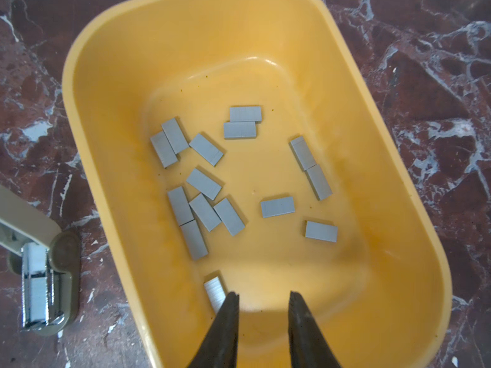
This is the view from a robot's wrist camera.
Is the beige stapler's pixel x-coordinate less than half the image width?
yes
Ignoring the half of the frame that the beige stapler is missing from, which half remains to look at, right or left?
left
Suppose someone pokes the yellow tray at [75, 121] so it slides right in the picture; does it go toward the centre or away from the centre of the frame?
toward the centre
